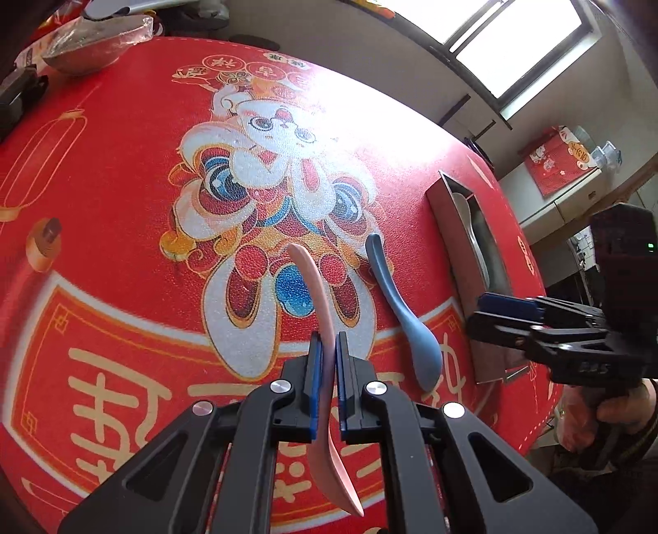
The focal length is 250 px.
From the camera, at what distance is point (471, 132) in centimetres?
133.9

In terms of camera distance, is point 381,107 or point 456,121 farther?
point 456,121

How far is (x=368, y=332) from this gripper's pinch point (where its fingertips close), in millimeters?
70

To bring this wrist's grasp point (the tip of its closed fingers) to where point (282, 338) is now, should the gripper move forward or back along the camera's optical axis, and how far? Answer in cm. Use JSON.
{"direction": "forward", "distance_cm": 2.8}

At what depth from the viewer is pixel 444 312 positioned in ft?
0.806

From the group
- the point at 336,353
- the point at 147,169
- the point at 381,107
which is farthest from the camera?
the point at 381,107

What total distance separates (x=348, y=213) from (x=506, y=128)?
1.927 m

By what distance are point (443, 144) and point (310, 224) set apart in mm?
513

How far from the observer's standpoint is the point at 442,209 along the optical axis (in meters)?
0.303

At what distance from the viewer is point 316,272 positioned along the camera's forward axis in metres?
0.125

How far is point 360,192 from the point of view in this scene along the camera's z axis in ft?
0.853

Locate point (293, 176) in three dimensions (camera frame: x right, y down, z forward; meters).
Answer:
(-0.031, -0.091, 0.225)

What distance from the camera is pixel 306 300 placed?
0.179 m

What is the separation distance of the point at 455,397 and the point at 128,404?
269 millimetres

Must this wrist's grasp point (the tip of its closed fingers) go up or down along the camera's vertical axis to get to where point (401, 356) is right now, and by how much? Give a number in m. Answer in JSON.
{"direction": "down", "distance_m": 0.035}

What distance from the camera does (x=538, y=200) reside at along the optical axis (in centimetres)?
130.1

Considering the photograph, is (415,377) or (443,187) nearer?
(415,377)

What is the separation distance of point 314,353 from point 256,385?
62mm

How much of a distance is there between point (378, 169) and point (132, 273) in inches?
11.38

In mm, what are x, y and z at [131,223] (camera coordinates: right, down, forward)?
(-136, -35, 136)

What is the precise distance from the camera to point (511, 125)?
4.072ft

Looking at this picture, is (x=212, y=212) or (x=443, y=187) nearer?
(x=212, y=212)

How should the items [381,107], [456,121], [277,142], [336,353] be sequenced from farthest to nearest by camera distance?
[456,121] → [381,107] → [277,142] → [336,353]

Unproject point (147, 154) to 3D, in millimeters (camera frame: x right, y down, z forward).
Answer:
(-155, -103, 160)

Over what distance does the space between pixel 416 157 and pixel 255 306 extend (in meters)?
0.373

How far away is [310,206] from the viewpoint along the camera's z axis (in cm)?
21.8

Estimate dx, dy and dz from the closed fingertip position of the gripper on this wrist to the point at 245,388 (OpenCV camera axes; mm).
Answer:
(-48, 34, 3)
